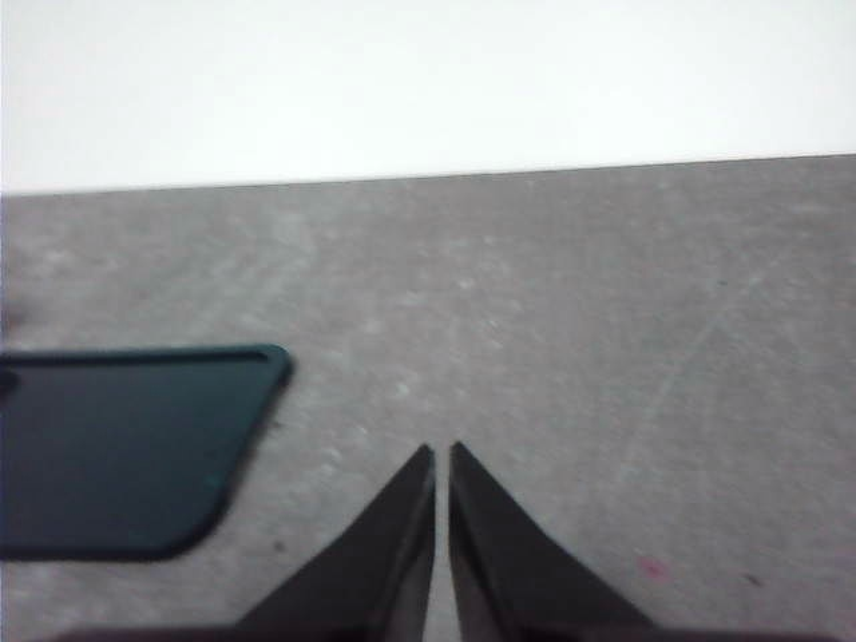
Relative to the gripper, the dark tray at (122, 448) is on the left.
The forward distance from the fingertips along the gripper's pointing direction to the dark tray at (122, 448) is 0.178 meters.
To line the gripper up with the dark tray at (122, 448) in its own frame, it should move 0.172 meters to the left and 0.113 meters down.
